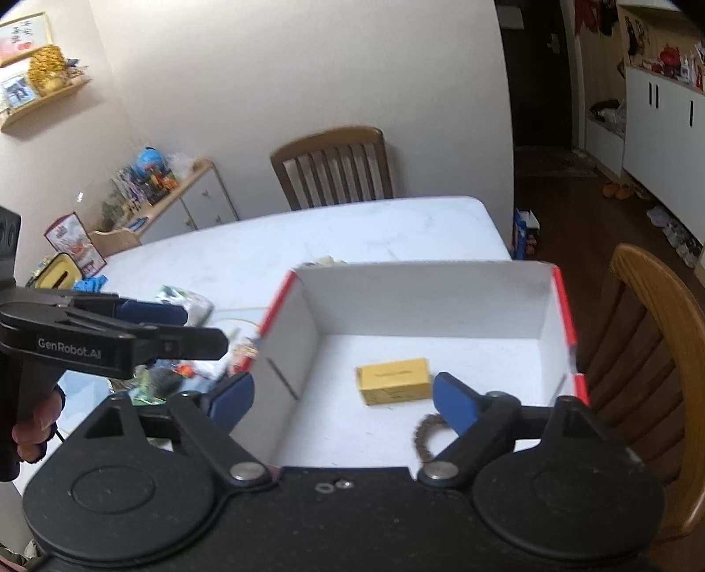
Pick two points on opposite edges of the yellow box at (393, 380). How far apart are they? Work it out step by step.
Physical span: about 4.4 cm
Edges: (391, 361), (397, 403)
Span in pixels = sqrt((397 - 391)^2 + (403 - 361)^2) = 42 px
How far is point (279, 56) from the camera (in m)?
0.976
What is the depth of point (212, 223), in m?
1.316
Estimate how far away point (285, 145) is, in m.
1.155
